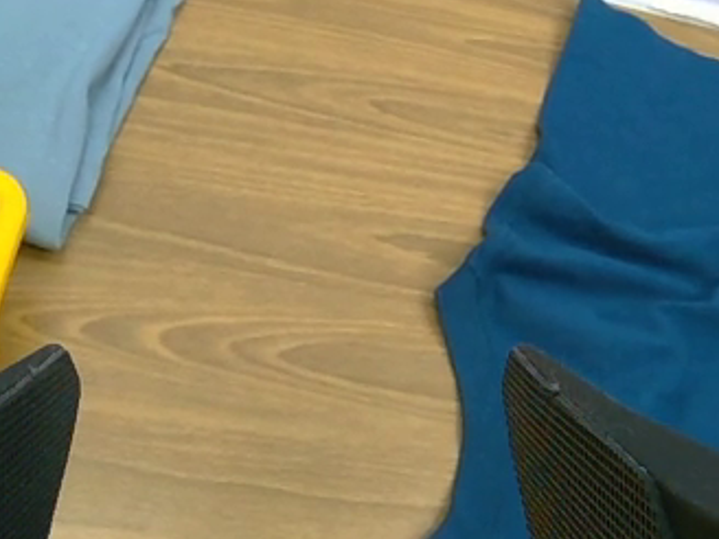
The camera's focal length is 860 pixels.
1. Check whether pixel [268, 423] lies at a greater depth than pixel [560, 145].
no
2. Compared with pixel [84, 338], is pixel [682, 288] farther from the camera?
yes
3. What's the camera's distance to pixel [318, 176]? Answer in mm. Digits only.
469
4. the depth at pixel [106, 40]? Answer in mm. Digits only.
445
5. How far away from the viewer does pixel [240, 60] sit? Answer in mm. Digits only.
497
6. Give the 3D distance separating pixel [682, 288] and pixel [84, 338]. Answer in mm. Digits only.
325
